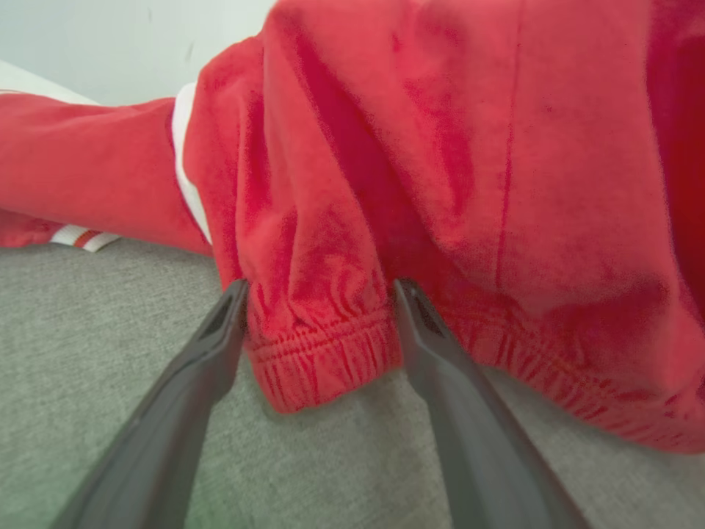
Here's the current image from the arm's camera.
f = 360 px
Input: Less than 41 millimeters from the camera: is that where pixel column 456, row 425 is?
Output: No.
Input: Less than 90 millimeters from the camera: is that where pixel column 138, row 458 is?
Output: Yes.
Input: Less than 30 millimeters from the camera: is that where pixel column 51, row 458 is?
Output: No.
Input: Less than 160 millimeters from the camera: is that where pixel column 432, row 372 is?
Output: Yes.
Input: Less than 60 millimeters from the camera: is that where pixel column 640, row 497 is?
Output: No.
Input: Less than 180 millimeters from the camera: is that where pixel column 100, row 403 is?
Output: Yes.
